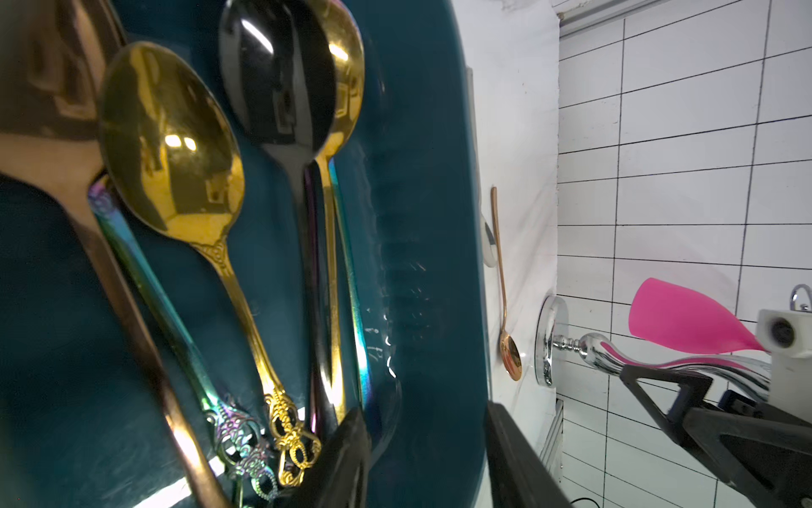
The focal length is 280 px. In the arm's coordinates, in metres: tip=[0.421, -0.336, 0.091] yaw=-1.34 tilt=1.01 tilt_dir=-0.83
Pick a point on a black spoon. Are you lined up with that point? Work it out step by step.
Black spoon: pixel (281, 87)
Going straight down, the gripper lands at: (310, 367)
Gap right in the picture ≈ -0.024 m
Gap up in the picture ≈ 0.103 m
Picture right, in the arm's axes = (cos(yaw), sin(yaw)) = (cos(-1.34), sin(-1.34)) = (0.229, -0.973)
Picture up, in the arm's axes = (-sin(yaw), cos(yaw)) = (0.973, 0.229)
Move = gap right × picture right + gap up × picture up = -0.024 × (0.229, -0.973) + 0.103 × (0.973, 0.229) = (0.095, 0.047) m
New position = tip + move = (0.421, -0.336) + (0.095, 0.047) = (0.516, -0.289) m
Distance to move = √(0.095² + 0.047²) = 0.106 m
Lined up (within 0.02 m)? 0.106 ≥ 0.02, so no
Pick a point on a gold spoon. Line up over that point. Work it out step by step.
Gold spoon: pixel (171, 144)
Going straight down, the gripper lands at: (310, 367)
Gap right in the picture ≈ -0.051 m
Gap up in the picture ≈ 0.079 m
Picture right, in the arm's axes = (cos(yaw), sin(yaw)) = (cos(-1.34), sin(-1.34)) = (0.229, -0.973)
Picture up, in the arm's axes = (-sin(yaw), cos(yaw)) = (0.973, 0.229)
Move = gap right × picture right + gap up × picture up = -0.051 × (0.229, -0.973) + 0.079 × (0.973, 0.229) = (0.065, 0.068) m
New position = tip + move = (0.421, -0.336) + (0.065, 0.068) = (0.486, -0.268) m
Distance to move = √(0.065² + 0.068²) = 0.094 m
Already lined up (within 0.02 m)? 0.094 ≥ 0.02, so no
